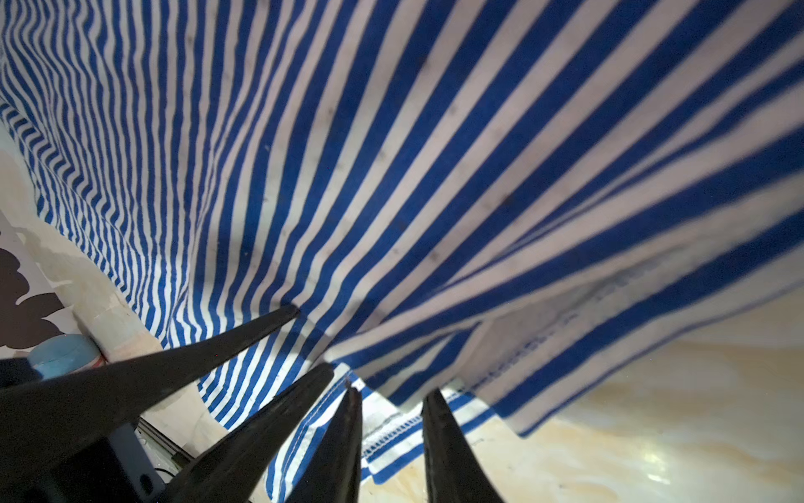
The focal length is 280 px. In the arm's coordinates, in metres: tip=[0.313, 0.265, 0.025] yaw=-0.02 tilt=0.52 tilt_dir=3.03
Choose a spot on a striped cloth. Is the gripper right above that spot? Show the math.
Striped cloth: at (509, 185)
Going straight down, the gripper lands at: (410, 379)
Gap right in the picture ~ 0.024 m
Gap up in the picture ~ 0.069 m
Picture right, in the arm's axes = (cos(yaw), sin(yaw)) = (cos(-0.02), sin(-0.02)) = (1.000, -0.020)
Picture up, in the arm's axes = (-sin(yaw), cos(yaw)) = (0.020, 1.000)
Move = gap right * picture right + gap up * picture up = 0.024 * (1.000, -0.020) + 0.069 * (0.020, 1.000) = (0.025, 0.069) m
Target = tip + move = (0.313, 0.265) + (0.025, 0.069) = (0.338, 0.334) m
Length of the move = sqrt(0.025**2 + 0.069**2) = 0.073 m
Lined up (within 0.02 m)? 0.073 >= 0.02, so no
